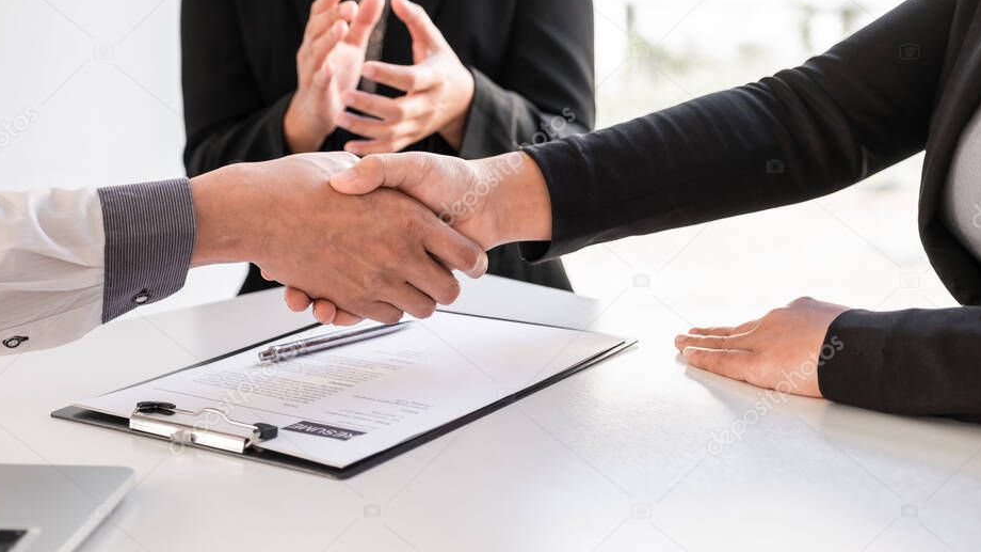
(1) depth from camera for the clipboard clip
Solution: ~79.5cm
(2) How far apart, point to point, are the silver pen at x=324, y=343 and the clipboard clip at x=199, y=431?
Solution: ~16.5cm
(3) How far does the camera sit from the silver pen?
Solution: ~94.7cm
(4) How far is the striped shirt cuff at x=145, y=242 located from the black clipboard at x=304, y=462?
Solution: ~21.5cm
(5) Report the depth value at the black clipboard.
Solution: ~76.5cm
